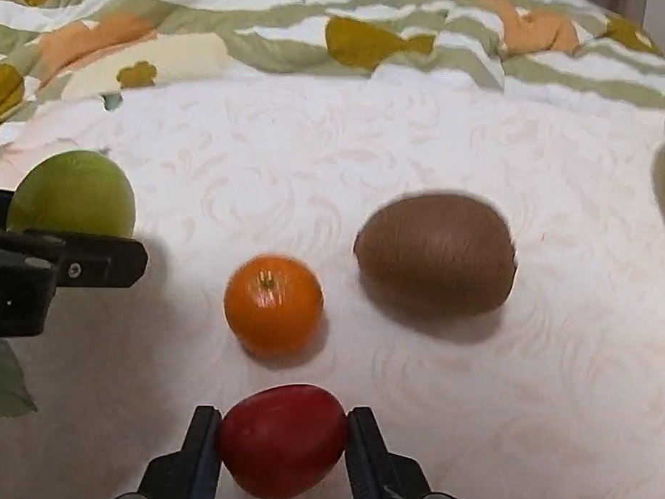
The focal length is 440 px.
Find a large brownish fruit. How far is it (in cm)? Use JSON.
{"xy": [432, 252], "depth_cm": 14.8}
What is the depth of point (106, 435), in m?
0.165
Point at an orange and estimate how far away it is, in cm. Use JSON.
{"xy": [273, 301], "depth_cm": 15.4}
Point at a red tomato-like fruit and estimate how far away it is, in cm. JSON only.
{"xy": [281, 437], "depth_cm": 10.7}
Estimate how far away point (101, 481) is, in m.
0.155
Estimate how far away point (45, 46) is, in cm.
66.3
